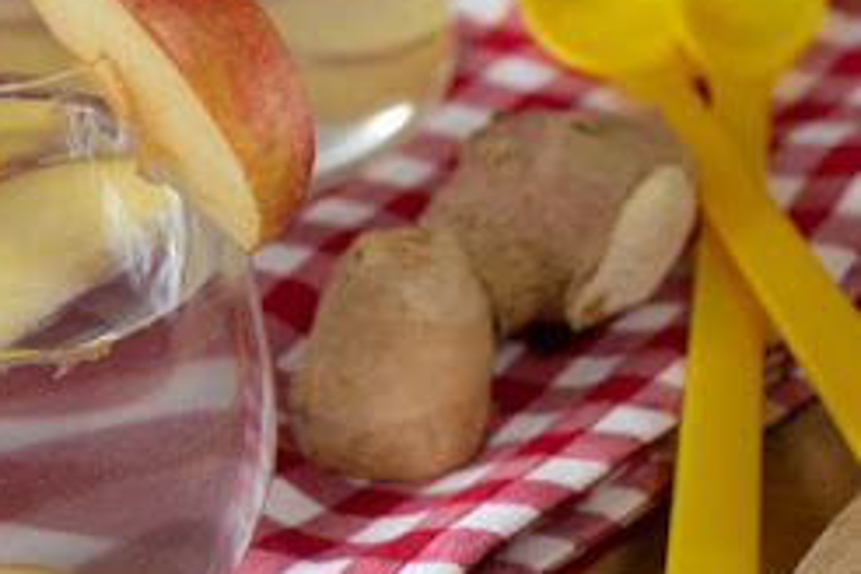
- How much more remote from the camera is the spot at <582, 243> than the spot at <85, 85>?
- 11.2 cm
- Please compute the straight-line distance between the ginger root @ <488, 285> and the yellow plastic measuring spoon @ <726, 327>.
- 3.8 cm
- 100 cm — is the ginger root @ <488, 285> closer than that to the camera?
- Yep
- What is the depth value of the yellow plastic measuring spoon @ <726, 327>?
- 69.6 cm
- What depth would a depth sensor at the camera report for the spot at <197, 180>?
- 59.8 cm
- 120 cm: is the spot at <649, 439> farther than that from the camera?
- Nope
